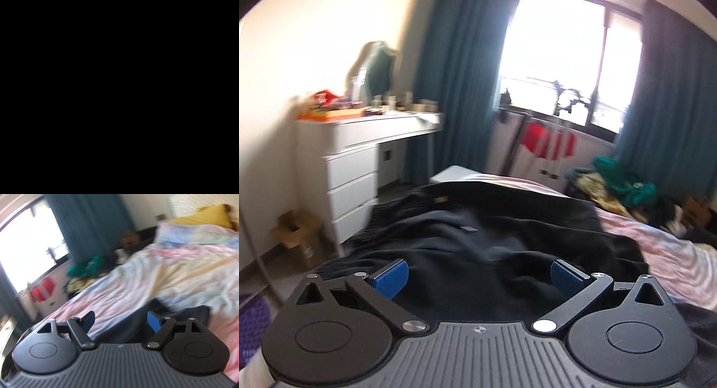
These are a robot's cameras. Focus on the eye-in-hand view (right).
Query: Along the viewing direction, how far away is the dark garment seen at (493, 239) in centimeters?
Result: roughly 45 centimetres
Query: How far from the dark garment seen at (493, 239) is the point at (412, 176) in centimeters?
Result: roughly 197 centimetres
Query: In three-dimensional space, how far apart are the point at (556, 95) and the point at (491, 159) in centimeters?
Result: roughly 96 centimetres
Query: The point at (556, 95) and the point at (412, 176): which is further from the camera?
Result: the point at (412, 176)
